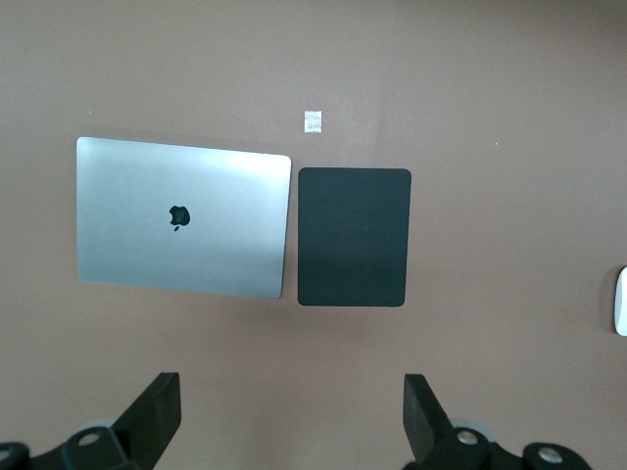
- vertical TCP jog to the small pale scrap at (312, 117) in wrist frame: 7.9 inches up.
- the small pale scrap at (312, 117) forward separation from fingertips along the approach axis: 15.3 inches.
